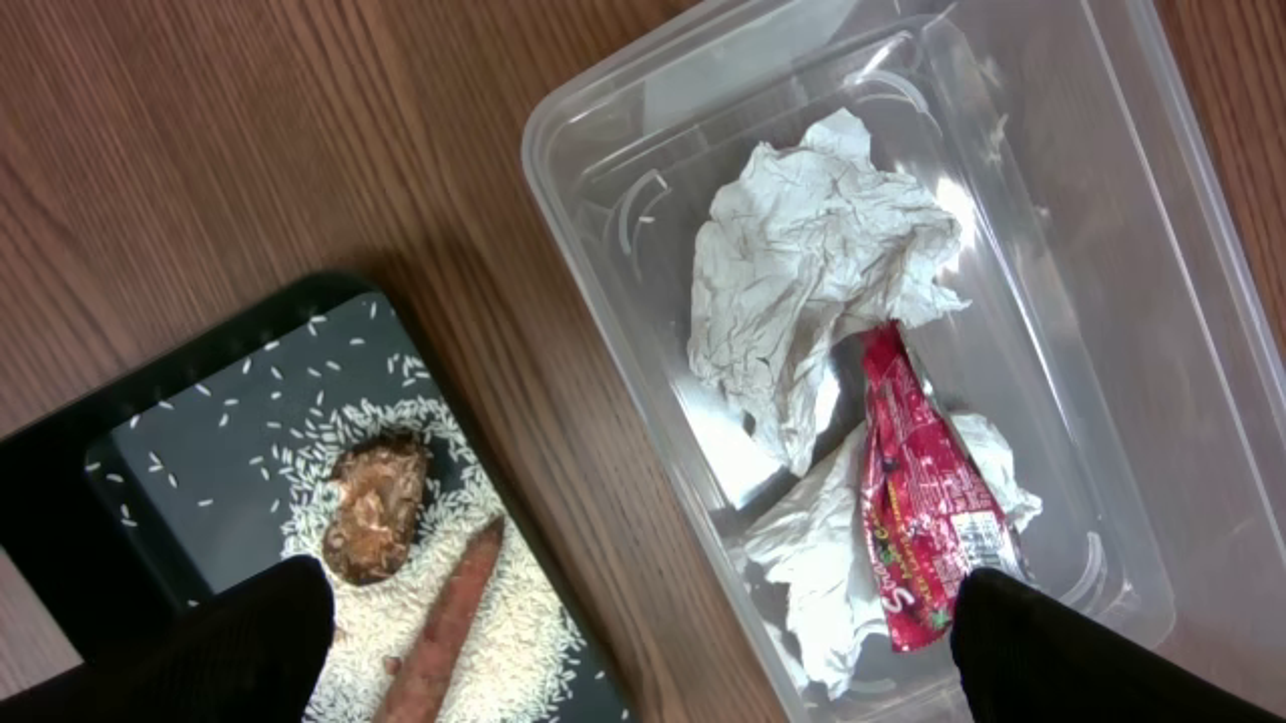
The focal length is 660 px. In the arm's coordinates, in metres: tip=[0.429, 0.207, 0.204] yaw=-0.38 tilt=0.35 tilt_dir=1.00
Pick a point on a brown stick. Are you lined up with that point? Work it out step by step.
Brown stick: pixel (422, 683)
Where the gripper would land: (612, 384)
Error right in the picture ≈ -0.084 m
Error up in the picture ≈ -0.130 m
Picture right, in the arm's axes = (cos(yaw), sin(yaw)) = (cos(-0.38), sin(-0.38)) = (0.929, -0.371)
Picture up, in the arm's axes = (-sin(yaw), cos(yaw)) = (0.371, 0.929)
Move = error right * picture right + error up * picture up = -0.084 * (0.929, -0.371) + (-0.130) * (0.371, 0.929) = (-0.126, -0.090) m
Goal = tip + move = (0.429, 0.207) + (-0.126, -0.090) = (0.303, 0.117) m
Distance to move = sqrt((-0.126)^2 + (-0.090)^2) = 0.155 m
Lined up (within 0.02 m)? 0.155 >= 0.02, so no
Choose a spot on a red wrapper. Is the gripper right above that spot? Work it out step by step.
Red wrapper: pixel (935, 525)
Where the gripper would land: (612, 384)
Error right in the picture ≈ 0.134 m
Error up in the picture ≈ -0.053 m
Picture right, in the arm's axes = (cos(yaw), sin(yaw)) = (cos(-0.38), sin(-0.38)) = (0.929, -0.371)
Picture up, in the arm's axes = (-sin(yaw), cos(yaw)) = (0.371, 0.929)
Move = error right * picture right + error up * picture up = 0.134 * (0.929, -0.371) + (-0.053) * (0.371, 0.929) = (0.105, -0.099) m
Goal = tip + move = (0.429, 0.207) + (0.105, -0.099) = (0.534, 0.108) m
Distance to move = sqrt(0.105^2 + (-0.099)^2) = 0.144 m
Lined up (within 0.02 m)? 0.144 >= 0.02, so no
